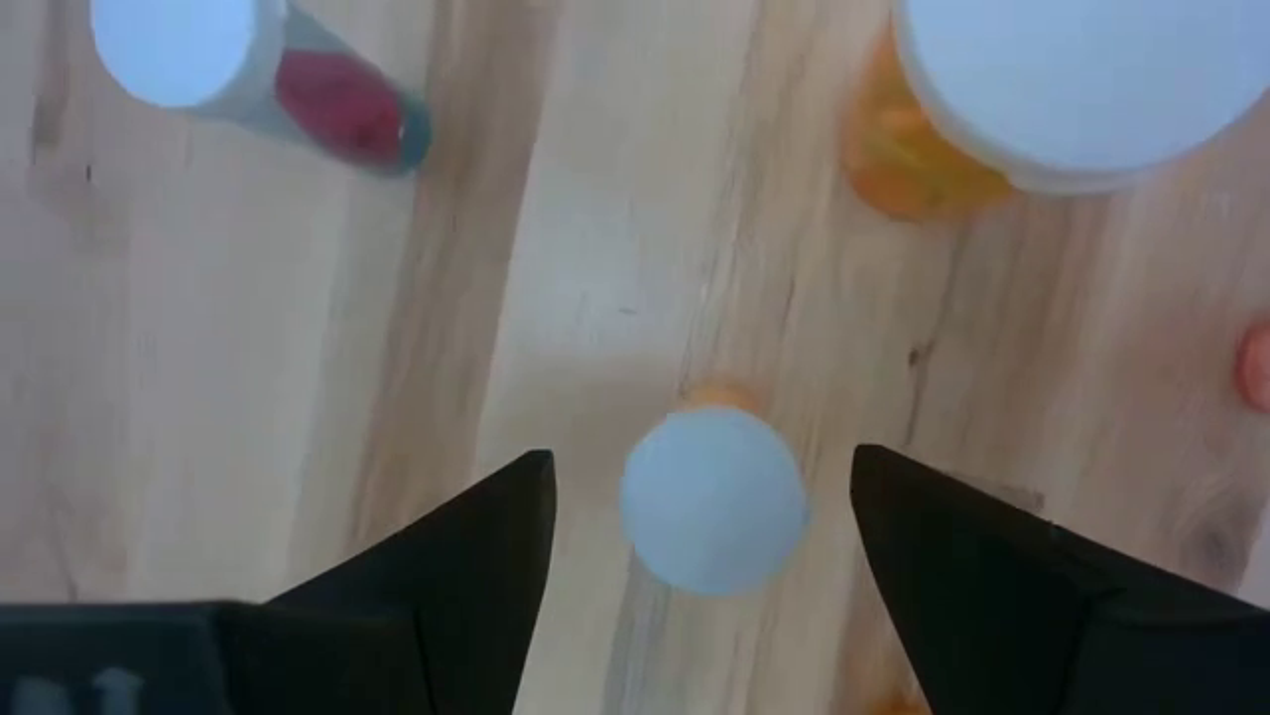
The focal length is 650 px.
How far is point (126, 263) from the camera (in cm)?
16.6
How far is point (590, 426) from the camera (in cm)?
15.5
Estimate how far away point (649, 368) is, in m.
0.152
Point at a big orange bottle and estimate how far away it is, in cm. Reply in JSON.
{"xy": [1050, 80], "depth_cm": 7.6}
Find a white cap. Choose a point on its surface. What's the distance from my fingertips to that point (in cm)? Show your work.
Where the fingertips would meet: pixel (700, 477), depth: about 11.0 cm
White cap: pixel (717, 495), depth: about 9.2 cm
Ahead = object depth - fingertip depth = 9.2 - 11.0 = -1.8 cm
Right of the fingertips: about 0.1 cm
Down from the fingertips: about 0.0 cm
Straight-line distance = sqrt(ahead^2 + right^2 + down^2) = sqrt((-1.8)^2 + 0.1^2 + 0.0^2) = 1.8 cm
